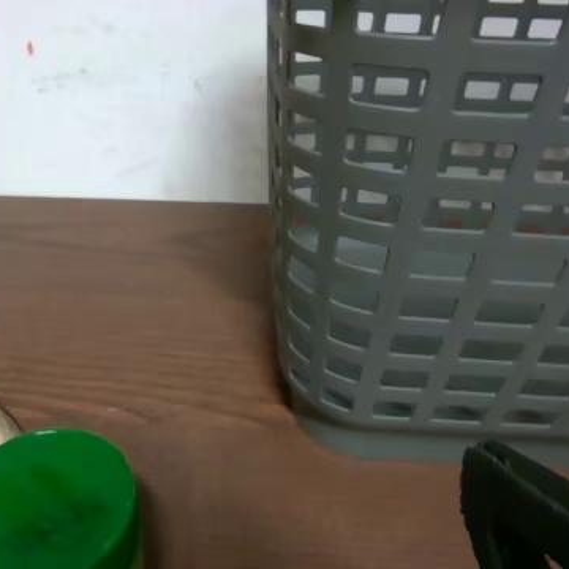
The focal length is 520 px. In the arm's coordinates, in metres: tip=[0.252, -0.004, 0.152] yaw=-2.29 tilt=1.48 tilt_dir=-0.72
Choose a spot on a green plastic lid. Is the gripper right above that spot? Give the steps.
Green plastic lid: pixel (48, 504)
Going straight down, the gripper lands: below the image
Error right in the image ≈ -0.053 m
Error up in the image ≈ 0.049 m
Image right, in the arm's axes = (cos(yaw), sin(yaw)) = (cos(-2.29), sin(-2.29)) = (-0.659, -0.752)
Image up, in the arm's axes = (-sin(yaw), cos(yaw)) = (0.752, -0.659)
Move = error right × image right + error up × image up = -0.053 × (-0.659, -0.752) + 0.049 × (0.752, -0.659) = (0.072, 0.008) m
Target = tip + move = (0.252, -0.004) + (0.072, 0.008) = (0.324, 0.004) m
Length of the move = √(0.072² + 0.008²) = 0.072 m
Lined up (within 0.02 m)? 0.072 ≥ 0.02, so no
